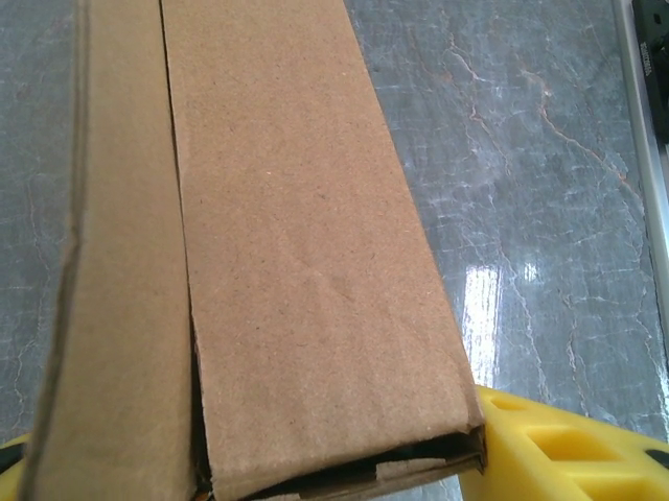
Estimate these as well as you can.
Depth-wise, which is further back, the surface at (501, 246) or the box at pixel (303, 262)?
the surface at (501, 246)
